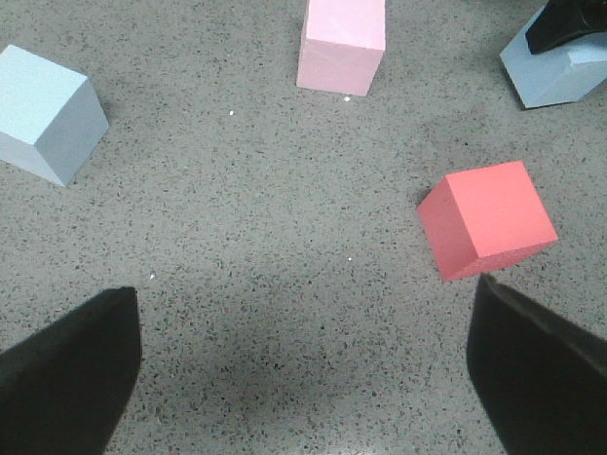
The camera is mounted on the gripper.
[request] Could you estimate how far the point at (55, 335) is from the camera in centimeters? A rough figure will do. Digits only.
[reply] 8
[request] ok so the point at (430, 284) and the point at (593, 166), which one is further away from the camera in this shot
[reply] point at (593, 166)
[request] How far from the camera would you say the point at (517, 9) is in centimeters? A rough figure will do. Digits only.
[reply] 48
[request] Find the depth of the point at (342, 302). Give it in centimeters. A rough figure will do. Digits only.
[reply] 35
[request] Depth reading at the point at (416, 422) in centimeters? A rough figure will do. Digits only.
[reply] 32
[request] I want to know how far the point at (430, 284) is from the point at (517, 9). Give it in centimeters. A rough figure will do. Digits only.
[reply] 32
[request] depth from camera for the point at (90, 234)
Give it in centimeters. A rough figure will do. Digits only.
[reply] 34
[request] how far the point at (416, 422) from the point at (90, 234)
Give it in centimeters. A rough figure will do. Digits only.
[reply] 26
